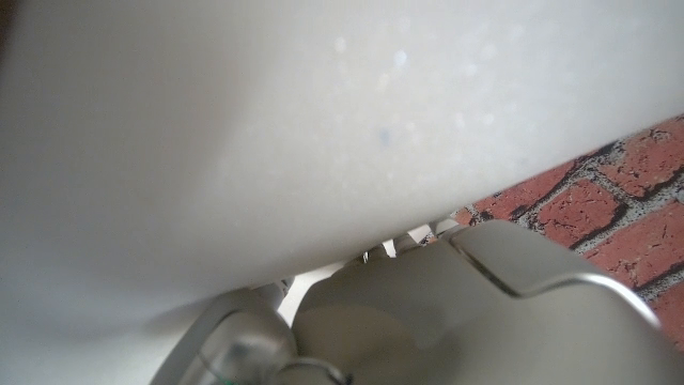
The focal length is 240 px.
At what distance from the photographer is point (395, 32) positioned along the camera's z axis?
0.056m

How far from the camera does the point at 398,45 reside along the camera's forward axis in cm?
5.5

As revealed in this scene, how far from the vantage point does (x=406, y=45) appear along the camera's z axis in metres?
0.055

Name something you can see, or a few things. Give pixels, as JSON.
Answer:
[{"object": "memory foam", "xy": [322, 127]}, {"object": "red brick wall", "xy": [631, 203]}]
